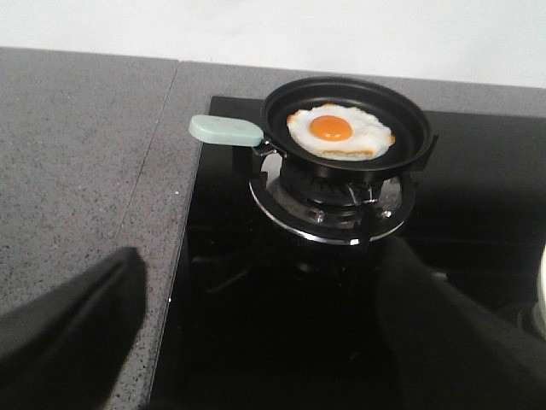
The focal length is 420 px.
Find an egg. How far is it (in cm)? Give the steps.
Location: (333, 131)
Endpoints: (287, 125), (394, 140)
Span in the image = √((394 - 287)² + (140 - 125)²) = 108 px
True span ≈ 10.6 cm
Depth = focal length · true span / span in the image = 420 · 10.6 / 108 = 41.2 cm
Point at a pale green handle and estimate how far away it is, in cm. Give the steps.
Location: (209, 128)
Endpoints: (188, 126), (263, 136)
Span in the image = √((263 - 188)² + (136 - 126)²) = 76 px
True span ≈ 6.2 cm
Depth = focal length · true span / span in the image = 420 · 6.2 / 76 = 34.3 cm
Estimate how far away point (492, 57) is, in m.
0.637
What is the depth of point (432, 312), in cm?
9.7
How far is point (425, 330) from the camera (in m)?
0.099
